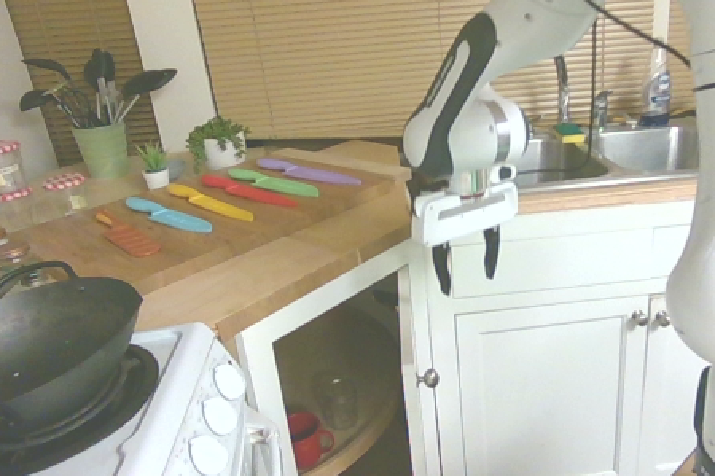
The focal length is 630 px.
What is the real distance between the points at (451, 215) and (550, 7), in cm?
40.2
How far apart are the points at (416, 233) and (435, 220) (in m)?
0.036
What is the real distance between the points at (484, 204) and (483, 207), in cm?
0.6
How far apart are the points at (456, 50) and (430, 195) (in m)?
0.279
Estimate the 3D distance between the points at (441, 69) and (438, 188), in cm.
24.6
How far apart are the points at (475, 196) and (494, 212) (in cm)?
6.6
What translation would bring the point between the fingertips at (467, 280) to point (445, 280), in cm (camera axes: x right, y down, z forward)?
-3.9, -0.3, -3.5
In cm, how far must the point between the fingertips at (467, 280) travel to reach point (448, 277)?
5.6
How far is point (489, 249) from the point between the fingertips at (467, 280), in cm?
6.6
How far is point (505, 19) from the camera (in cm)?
69.9
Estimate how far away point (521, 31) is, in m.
0.693
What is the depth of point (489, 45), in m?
0.710
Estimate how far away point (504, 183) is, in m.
1.030
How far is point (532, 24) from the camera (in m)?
0.685
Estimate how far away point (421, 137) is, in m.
0.833
